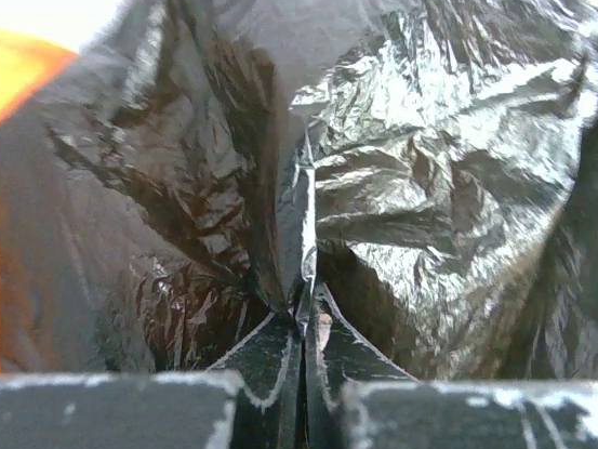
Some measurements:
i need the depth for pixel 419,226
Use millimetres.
165
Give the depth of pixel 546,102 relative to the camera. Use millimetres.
188
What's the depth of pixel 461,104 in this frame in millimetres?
176
